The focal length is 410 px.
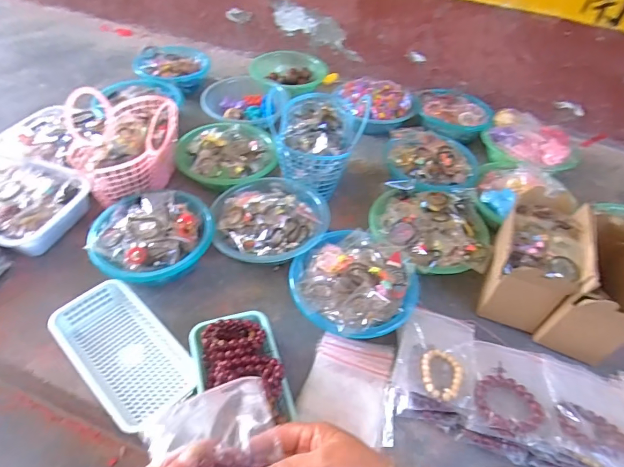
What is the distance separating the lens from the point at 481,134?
111.7 centimetres

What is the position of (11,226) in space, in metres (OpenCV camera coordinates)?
(-0.572, -0.013, 0.776)

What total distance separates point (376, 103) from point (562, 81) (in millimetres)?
562

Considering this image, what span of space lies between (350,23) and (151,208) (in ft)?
3.067

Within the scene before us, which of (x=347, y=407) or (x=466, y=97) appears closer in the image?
(x=347, y=407)

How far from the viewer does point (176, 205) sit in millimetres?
812

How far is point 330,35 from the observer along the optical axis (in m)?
1.323

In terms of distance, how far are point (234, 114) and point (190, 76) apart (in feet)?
0.845

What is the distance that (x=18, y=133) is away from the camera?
3.082 ft

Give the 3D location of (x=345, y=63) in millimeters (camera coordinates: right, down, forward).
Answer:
(113, -573, 1374)

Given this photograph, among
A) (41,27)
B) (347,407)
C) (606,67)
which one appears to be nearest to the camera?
(347,407)

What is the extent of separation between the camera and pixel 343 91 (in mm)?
1180

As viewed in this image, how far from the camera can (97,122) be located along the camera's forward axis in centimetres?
98.5

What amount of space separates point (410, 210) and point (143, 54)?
0.968 m

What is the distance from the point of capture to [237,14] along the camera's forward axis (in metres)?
1.375

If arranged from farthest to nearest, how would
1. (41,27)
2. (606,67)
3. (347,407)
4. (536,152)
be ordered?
(41,27) > (606,67) > (536,152) > (347,407)

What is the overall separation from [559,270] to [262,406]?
544 mm

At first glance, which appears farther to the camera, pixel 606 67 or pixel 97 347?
pixel 606 67

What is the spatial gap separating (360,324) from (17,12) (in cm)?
181.0

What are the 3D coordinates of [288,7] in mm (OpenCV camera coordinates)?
(-78, -737, 1325)

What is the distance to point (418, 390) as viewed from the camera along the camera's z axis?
1.985ft

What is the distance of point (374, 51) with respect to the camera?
1289 millimetres

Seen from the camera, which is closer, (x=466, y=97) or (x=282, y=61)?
(x=466, y=97)
